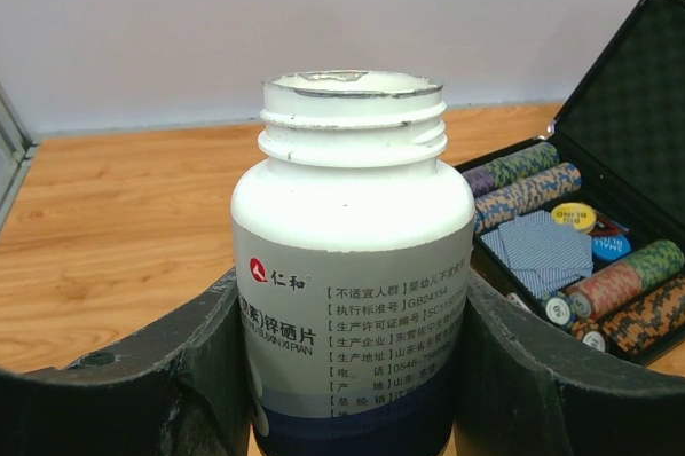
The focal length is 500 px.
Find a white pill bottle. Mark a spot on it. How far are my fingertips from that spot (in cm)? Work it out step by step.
Where the fingertips would meet: pixel (355, 267), depth ~ 14.9 cm
White pill bottle: pixel (353, 206), depth ~ 8.3 cm
Forward = object depth - fingertip depth = 8.3 - 14.9 = -6.6 cm
Right of the fingertips ~ 0.0 cm
Down from the fingertips ~ -1.8 cm
Distance = sqrt(forward**2 + right**2 + down**2) = sqrt((-6.6)**2 + 0.0**2 + (-1.8)**2) = 6.8 cm
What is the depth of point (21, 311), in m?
0.503
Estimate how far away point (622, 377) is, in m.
0.066
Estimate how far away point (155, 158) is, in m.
0.672
